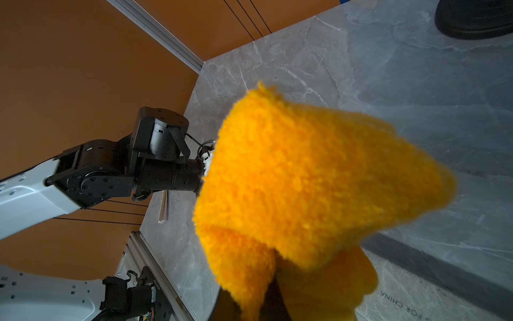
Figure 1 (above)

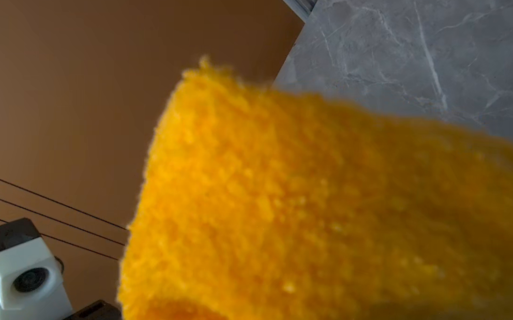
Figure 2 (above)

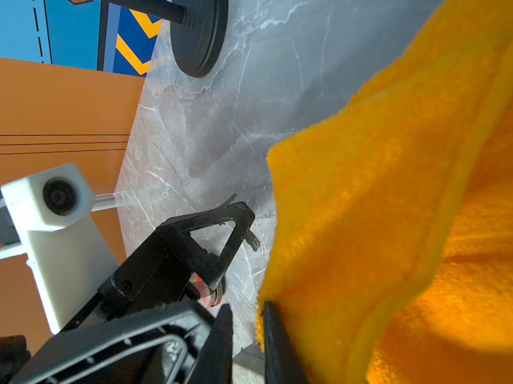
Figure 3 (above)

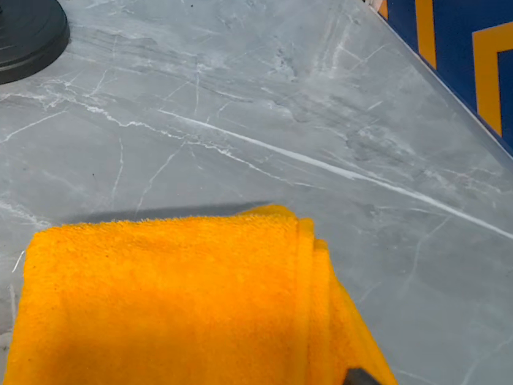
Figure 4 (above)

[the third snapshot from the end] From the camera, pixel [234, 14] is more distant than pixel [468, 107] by 33.3 cm.
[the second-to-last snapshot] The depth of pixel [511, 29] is 8.4 cm.
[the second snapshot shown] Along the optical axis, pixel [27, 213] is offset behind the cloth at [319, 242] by 53.3 cm.
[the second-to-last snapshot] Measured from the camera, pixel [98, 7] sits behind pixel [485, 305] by 23.2 cm.
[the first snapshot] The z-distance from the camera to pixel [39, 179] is 23.0 cm.
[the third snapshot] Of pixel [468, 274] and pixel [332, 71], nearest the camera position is pixel [468, 274].
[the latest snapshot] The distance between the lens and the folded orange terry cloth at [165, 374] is 13.8 cm.
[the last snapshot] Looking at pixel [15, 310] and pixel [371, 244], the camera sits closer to pixel [15, 310].
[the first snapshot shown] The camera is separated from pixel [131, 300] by 45.3 cm.
